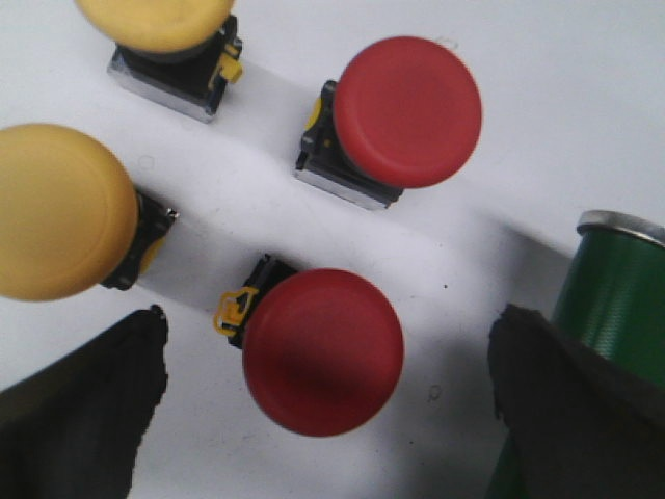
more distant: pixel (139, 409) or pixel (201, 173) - pixel (201, 173)
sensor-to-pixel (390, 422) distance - 8 inches
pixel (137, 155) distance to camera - 7 inches
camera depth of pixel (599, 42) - 9 inches
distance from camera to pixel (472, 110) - 5 inches
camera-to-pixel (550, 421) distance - 4 inches
